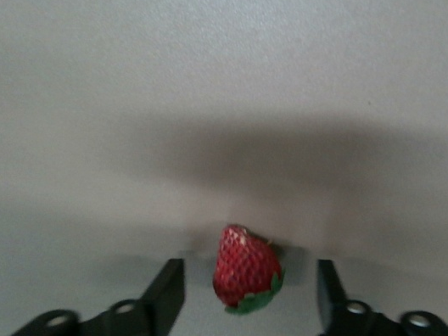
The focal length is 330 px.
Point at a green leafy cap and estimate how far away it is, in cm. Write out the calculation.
Position in the image: (253, 303)
Endpoints: (234, 314), (283, 280)
Apparent size = sqrt((283 - 234)^2 + (314 - 280)^2) = 60 px
Real size: about 2.5 cm
Distance = focal length * real size / apparent size = 330 * 2.5 / 60 = 13.8 cm
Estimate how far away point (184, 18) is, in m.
0.136
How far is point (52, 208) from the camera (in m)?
0.158
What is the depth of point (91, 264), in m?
0.164
